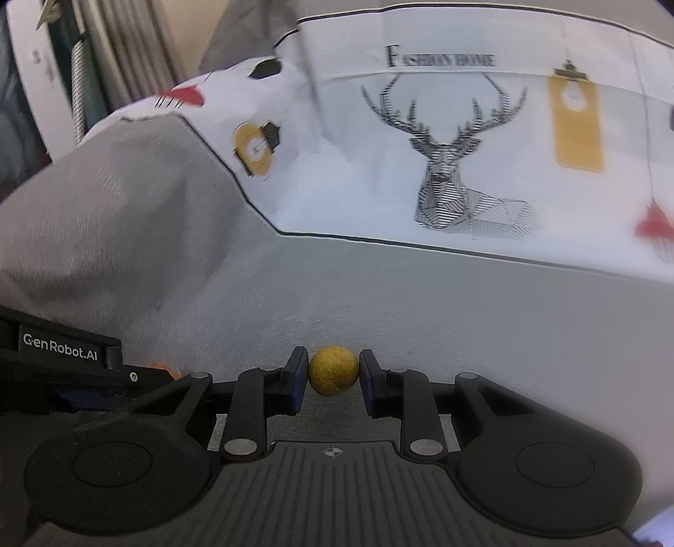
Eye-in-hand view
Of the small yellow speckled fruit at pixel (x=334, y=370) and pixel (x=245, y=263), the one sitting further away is pixel (x=245, y=263).
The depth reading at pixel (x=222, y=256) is 285 mm.
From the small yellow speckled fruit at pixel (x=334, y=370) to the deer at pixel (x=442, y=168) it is 268 mm.
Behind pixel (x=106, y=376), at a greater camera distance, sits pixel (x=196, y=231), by 163 mm.
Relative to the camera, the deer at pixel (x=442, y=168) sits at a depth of 308 mm.
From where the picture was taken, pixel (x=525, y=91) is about 252 mm away.
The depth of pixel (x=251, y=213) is 306 mm.
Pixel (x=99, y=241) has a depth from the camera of 183 mm.
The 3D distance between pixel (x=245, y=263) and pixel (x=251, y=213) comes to 53 mm.
